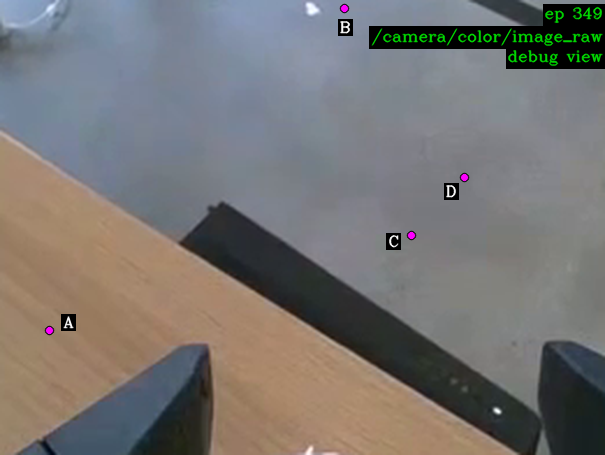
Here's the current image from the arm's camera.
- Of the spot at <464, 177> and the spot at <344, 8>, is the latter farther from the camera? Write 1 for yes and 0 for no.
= 1
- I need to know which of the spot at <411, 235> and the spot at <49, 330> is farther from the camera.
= spot at <411, 235>
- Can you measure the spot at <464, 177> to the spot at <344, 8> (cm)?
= 52
